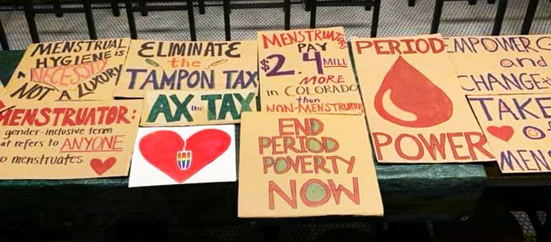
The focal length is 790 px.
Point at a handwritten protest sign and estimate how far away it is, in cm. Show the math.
Location: (416, 102)
Edge pixels: (369, 39), (459, 160)
Size in pixels = √((459 − 369)² + (160 − 39)²) = 151 px
Actual size ≈ 60.7 cm
Depth = focal length × actual size / size in pixels = 790 × 60.7 / 151 = 317.6 cm
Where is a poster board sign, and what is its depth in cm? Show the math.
Location: (305, 166)
Edge pixels: (239, 159), (376, 174)
Size in pixels = √((376 − 239)² + (174 − 159)²) = 138 px
Actual size ≈ 50.7 cm
Depth = focal length × actual size / size in pixels = 790 × 50.7 / 138 = 290.2 cm
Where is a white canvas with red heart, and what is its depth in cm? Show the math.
Location: (184, 155)
Edge pixels: (132, 160), (234, 150)
Size in pixels = √((234 − 132)² + (160 − 150)²) = 102 px
Actual size ≈ 38.5 cm
Depth = focal length × actual size / size in pixels = 790 × 38.5 / 102 = 298.2 cm
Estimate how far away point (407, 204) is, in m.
2.978
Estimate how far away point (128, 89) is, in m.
3.251
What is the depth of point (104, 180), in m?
2.904
